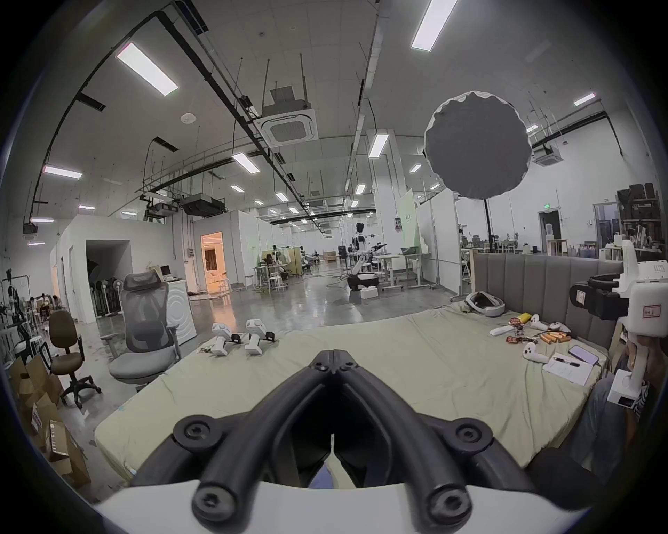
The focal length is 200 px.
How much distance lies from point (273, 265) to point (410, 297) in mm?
4568

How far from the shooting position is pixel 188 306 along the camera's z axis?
222.3 centimetres

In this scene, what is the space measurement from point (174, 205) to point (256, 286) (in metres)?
4.580

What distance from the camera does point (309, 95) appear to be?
12.683 ft

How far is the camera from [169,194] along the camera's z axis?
17.873 feet

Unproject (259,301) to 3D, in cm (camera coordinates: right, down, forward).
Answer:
(-184.9, 83.9, 463.9)

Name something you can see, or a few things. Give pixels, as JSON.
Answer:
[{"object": "notepad", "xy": [566, 369]}]

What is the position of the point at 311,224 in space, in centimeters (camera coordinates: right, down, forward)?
(-86.9, -172.3, 766.7)

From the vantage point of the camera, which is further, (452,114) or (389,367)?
(452,114)

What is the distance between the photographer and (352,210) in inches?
299.02

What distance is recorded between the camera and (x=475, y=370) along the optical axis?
0.531 m

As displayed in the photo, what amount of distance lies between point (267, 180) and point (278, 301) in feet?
17.016

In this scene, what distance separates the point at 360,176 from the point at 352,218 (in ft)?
5.668

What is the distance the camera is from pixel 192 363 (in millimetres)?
794

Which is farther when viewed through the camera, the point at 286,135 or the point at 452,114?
the point at 286,135

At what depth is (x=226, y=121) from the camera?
399.6 cm

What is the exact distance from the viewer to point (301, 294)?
4928mm

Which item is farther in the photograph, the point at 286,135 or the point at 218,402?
the point at 286,135
